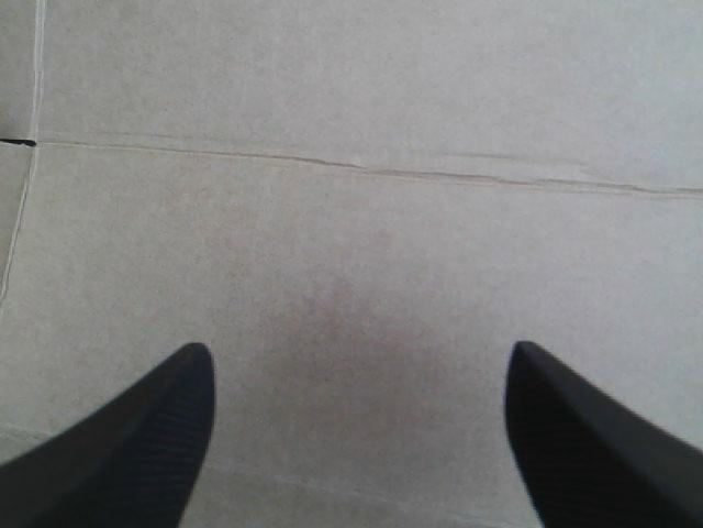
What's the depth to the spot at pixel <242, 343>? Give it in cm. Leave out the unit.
18.6
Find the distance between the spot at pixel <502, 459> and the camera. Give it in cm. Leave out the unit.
17.2
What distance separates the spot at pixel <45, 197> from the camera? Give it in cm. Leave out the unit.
19.8
